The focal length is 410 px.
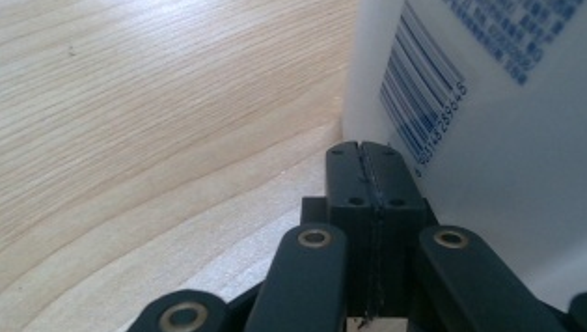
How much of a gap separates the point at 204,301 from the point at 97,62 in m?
0.142

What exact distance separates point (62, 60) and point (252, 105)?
8.1cm

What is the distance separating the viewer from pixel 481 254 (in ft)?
0.223

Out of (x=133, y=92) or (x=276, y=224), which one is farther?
(x=133, y=92)

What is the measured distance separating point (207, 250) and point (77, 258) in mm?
40

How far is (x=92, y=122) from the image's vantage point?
0.159 meters

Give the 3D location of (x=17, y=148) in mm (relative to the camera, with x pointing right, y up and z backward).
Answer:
(-98, 6, -154)

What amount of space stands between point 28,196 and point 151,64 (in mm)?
67

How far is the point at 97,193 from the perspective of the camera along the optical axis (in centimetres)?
14.4

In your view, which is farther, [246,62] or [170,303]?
[246,62]

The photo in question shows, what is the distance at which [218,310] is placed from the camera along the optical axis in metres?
0.063

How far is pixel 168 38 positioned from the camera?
180mm

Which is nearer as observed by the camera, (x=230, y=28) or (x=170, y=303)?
(x=170, y=303)

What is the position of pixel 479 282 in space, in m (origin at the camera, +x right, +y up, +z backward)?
(0.030, -0.019, -0.061)

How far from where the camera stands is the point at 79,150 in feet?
0.502

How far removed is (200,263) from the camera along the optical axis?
5.13 inches

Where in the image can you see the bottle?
(545, 127)

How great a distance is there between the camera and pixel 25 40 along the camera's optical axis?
0.593 feet
